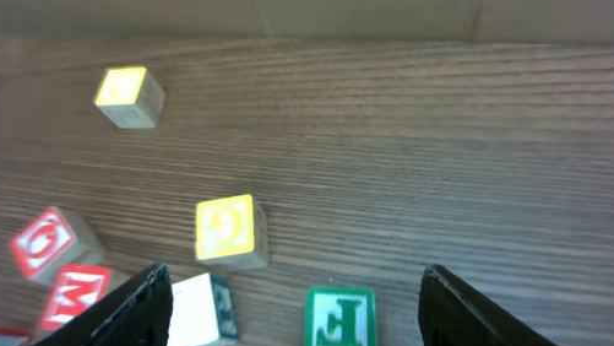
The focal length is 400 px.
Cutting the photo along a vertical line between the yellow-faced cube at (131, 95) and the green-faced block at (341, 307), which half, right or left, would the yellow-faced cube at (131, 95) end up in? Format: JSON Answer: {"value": "left"}
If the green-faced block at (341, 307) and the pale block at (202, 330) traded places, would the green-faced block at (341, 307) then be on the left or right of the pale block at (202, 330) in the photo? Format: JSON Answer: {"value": "left"}
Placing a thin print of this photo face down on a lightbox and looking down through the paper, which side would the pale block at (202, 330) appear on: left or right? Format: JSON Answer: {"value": "right"}
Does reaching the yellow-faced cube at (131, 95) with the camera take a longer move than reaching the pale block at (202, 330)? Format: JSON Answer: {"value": "yes"}
